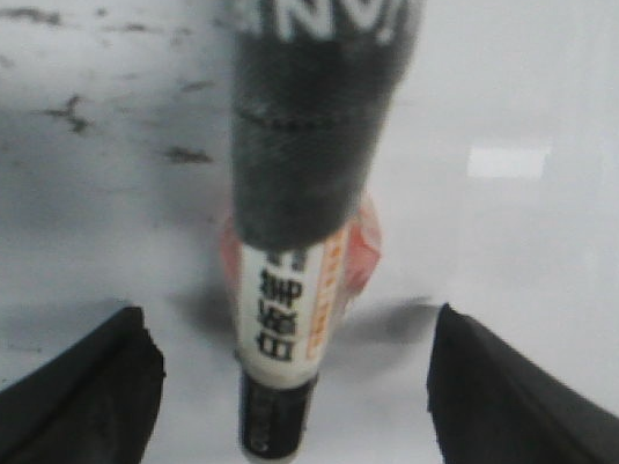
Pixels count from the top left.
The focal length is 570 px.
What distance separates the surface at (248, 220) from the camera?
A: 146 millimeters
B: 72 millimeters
B
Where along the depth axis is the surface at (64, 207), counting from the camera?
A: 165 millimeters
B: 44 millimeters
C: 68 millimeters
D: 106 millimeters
D
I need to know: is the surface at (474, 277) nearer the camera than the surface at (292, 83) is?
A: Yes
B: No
B
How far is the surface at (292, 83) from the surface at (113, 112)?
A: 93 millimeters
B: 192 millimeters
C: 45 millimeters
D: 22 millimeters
C
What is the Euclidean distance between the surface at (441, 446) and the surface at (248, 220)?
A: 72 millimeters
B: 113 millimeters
A
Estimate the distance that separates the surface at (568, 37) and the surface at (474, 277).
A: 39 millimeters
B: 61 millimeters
B
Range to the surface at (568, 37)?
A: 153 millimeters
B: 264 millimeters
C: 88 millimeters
C
